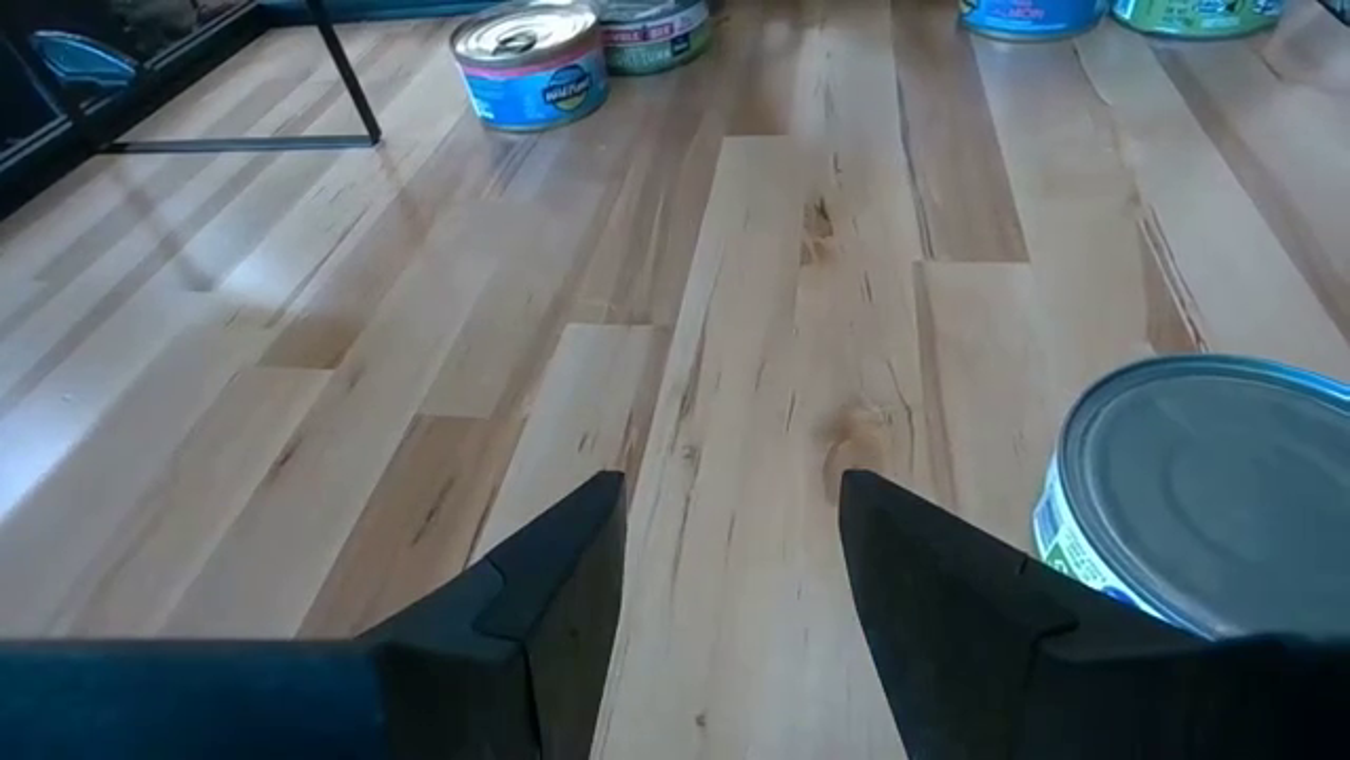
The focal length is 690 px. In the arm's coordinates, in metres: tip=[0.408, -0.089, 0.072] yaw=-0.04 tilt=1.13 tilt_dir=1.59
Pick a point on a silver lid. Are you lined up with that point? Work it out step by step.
Silver lid: pixel (1207, 435)
Spot straight below the gripper: (760, 696)
Error right in the image ~ 0.114 m
Error up in the image ~ 0.045 m
Image right, in the arm's axes = (cos(yaw), sin(yaw)) = (cos(-0.04), sin(-0.04)) = (0.999, -0.040)
Image up, in the arm's axes = (-sin(yaw), cos(yaw)) = (0.040, 0.999)
Move = error right * image right + error up * image up = 0.114 * (0.999, -0.040) + 0.045 * (0.040, 0.999) = (0.116, 0.040) m
Goal = tip + move = (0.408, -0.089) + (0.116, 0.040) = (0.524, -0.049) m
Distance to move = sqrt(0.116**2 + 0.040**2) = 0.123 m
Lined up (within 0.02 m)? 0.123 >= 0.02, so no
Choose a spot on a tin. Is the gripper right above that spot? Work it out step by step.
Tin: pixel (528, 45)
Spot straight below the gripper: (760, 696)
Error right in the image ~ -0.096 m
Error up in the image ~ 0.319 m
Image right, in the arm's axes = (cos(yaw), sin(yaw)) = (cos(-0.04), sin(-0.04)) = (0.999, -0.040)
Image up, in the arm's axes = (-sin(yaw), cos(yaw)) = (0.040, 0.999)
Move = error right * image right + error up * image up = -0.096 * (0.999, -0.040) + 0.319 * (0.040, 0.999) = (-0.083, 0.323) m
Goal = tip + move = (0.408, -0.089) + (-0.083, 0.323) = (0.325, 0.234) m
Distance to move = sqrt((-0.083)**2 + 0.323**2) = 0.333 m
Lined up (within 0.02 m)? 0.333 >= 0.02, so no
